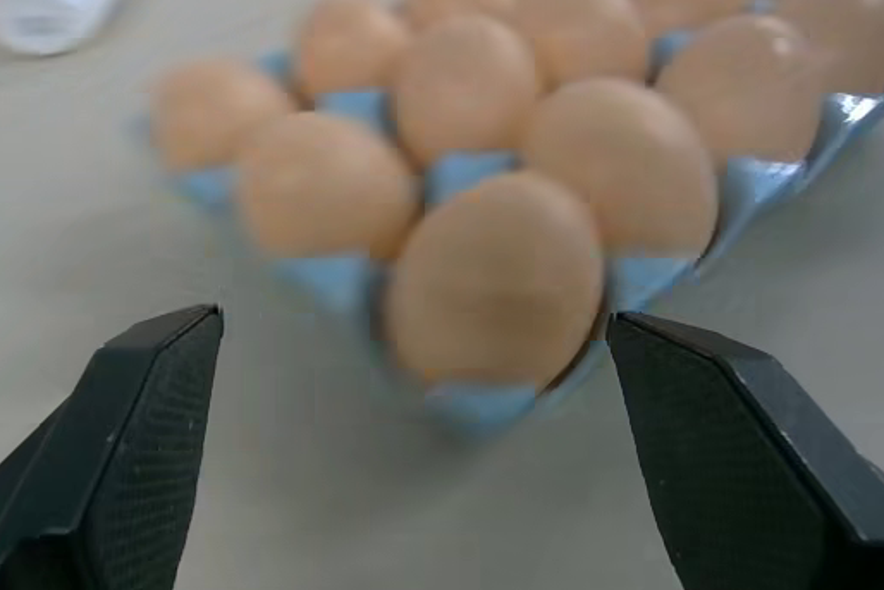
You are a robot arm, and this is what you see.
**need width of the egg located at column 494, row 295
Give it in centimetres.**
Roughly 4 cm.

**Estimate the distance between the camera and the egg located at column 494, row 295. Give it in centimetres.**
Roughly 11 cm.

